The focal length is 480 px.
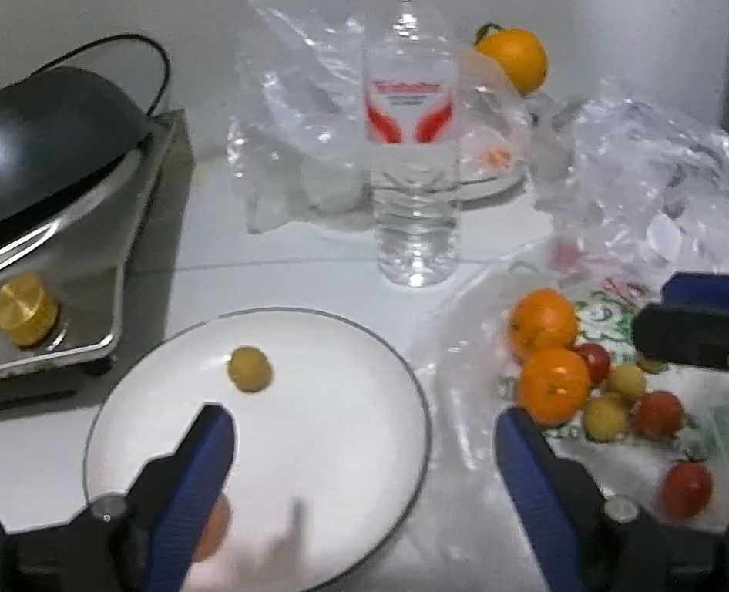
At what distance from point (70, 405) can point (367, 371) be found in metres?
0.206

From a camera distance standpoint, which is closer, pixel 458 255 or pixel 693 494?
pixel 693 494

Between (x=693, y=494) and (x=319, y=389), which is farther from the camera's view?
(x=319, y=389)

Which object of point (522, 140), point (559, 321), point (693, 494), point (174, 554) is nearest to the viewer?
point (174, 554)

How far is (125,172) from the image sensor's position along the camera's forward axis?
14.21 inches

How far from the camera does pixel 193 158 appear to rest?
60.5 centimetres

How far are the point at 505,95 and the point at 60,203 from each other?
401 millimetres

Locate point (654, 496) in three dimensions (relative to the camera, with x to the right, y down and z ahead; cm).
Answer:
(14.9, 10.3, 19.4)

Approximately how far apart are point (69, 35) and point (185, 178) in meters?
0.268

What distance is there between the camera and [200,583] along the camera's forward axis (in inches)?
6.61

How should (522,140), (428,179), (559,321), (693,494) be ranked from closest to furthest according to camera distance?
1. (693,494)
2. (559,321)
3. (428,179)
4. (522,140)

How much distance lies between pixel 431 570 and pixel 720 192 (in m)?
0.325

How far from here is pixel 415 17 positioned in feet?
0.815

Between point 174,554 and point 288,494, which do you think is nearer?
point 174,554

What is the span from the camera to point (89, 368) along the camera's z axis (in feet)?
0.926

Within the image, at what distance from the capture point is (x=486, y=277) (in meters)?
0.280

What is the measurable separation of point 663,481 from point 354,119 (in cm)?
30.6

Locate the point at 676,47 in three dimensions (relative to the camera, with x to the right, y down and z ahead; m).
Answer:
(0.555, -0.440, 0.618)

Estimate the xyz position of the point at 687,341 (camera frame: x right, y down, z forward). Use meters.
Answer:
(0.094, 0.013, 0.114)

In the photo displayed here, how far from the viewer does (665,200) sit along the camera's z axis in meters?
0.297

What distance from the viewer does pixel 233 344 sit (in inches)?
10.99

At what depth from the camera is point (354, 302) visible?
1.116 ft

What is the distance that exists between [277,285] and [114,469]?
192mm
